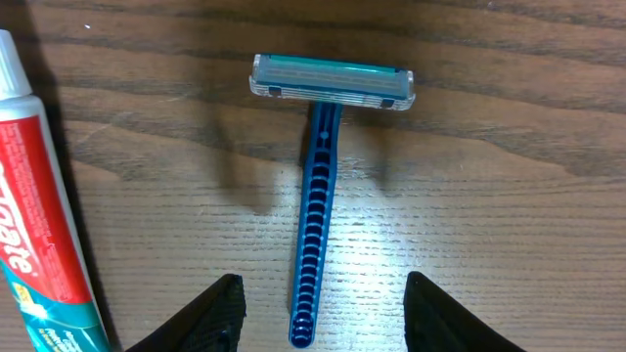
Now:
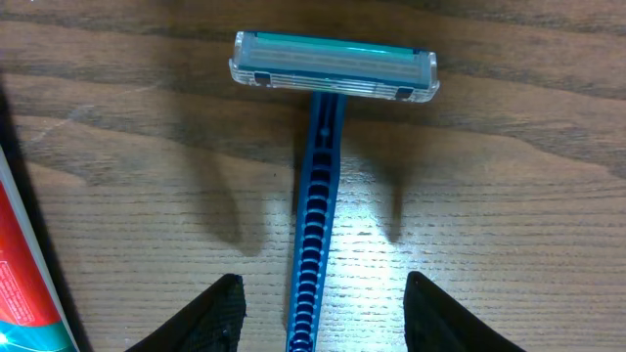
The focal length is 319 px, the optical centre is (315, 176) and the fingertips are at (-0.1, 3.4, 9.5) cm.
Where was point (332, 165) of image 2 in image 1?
[330, 163]
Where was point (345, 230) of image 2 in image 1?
[342, 220]
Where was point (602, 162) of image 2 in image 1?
[559, 162]
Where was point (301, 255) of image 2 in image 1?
[304, 243]
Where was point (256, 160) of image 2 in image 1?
[266, 159]
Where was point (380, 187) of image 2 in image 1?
[372, 183]
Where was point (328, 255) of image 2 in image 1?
[327, 243]
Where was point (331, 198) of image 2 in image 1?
[329, 190]
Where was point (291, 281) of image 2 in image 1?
[295, 267]
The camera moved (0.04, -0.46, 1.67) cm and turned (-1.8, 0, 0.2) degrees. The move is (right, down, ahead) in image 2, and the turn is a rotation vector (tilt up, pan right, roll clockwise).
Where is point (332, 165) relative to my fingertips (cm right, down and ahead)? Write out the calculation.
Match in image 1: (330, 163)
Lens distortion: small
Corrected for the turn = (330, 163) rotated by (1.8, 0, -0.2) degrees = (330, 153)
Shift in y = 153 - 165 = -12 px
Pixels from centre = 153 - 176 = -23 px
Depth = (focal length * move down - pixels from centre * move ahead) / shift = (319 * (-0.46) - (-23) * 1.67) / (-12) = (-146.74 - (-38.41)) / (-12) = -108.33 / (-12) = 9.0 cm
Right of the camera = (x - centre x) * depth / focal length = (332 - 315) * 9.0 / 319 = 0.5 cm
Down from the camera = (y - centre y) * depth / focal length = (165 - 176) * 9.0 / 319 = -0.3 cm
From the fingertips = (right, down, depth) - fingertips = (0.5, -0.3, 9.0) - (-0.1, 3.4, 9.5) = (0.6, -3.7, -0.5) cm
If I closed now, would that point be between the fingertips? no
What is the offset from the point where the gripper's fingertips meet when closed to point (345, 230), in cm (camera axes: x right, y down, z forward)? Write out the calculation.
Match in image 1: (342, 220)
Lens distortion: small
Corrected for the turn = (342, 220) rotated by (1.8, 0, -0.2) degrees = (342, 210)
Shift in y = 210 - 230 = -20 px
Pixels from centre = 210 - 176 = 34 px
Depth = (focal length * move down - pixels from centre * move ahead) / shift = (319 * (-0.46) - 34 * 1.67) / (-20) = (-146.74 - 56.78) / (-20) = -203.52 / (-20) = 10.2 cm
Right of the camera = (x - centre x) * depth / focal length = (345 - 315) * 10.2 / 319 = 1.0 cm
Down from the camera = (y - centre y) * depth / focal length = (230 - 176) * 10.2 / 319 = 1.7 cm
From the fingertips = (right, down, depth) - fingertips = (1.0, 1.7, 10.2) - (-0.1, 3.4, 9.5) = (1.1, -1.7, 0.7) cm
If I closed now, would that point be between the fingertips? maybe
